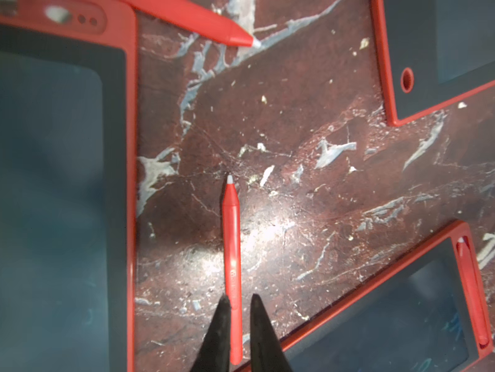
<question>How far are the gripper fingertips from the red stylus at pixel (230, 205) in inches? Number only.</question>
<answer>1.7</answer>
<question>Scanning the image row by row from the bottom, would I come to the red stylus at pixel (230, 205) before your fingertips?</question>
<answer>no</answer>
